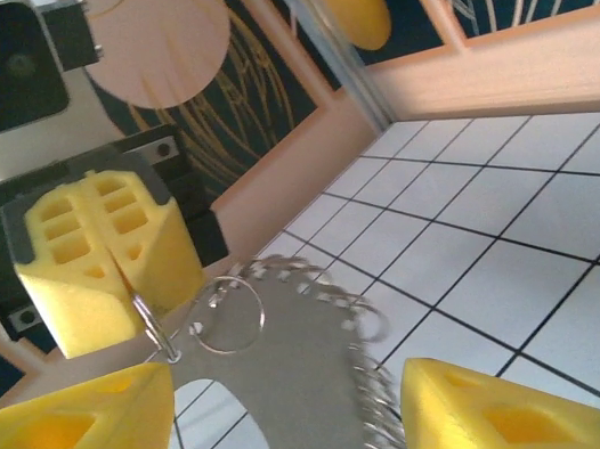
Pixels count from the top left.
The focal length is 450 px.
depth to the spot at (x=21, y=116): 15.9 cm.
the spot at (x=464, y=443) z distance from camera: 6.4 cm.
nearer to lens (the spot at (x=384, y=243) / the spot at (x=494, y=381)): The spot at (x=494, y=381).
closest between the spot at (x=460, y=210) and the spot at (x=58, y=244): The spot at (x=58, y=244).
